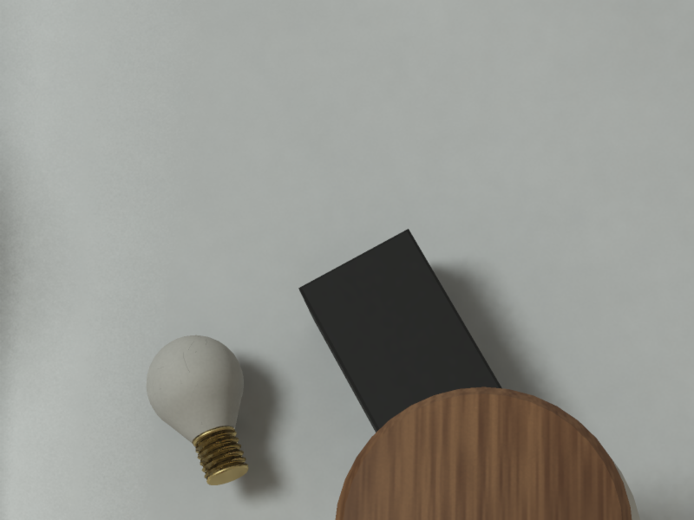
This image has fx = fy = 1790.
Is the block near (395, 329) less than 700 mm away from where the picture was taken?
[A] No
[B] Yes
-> B
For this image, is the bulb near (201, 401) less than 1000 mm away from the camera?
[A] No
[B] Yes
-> B
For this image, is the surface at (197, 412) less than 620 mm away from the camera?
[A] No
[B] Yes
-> B
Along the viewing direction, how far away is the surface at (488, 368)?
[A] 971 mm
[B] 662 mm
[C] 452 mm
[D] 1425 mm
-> C
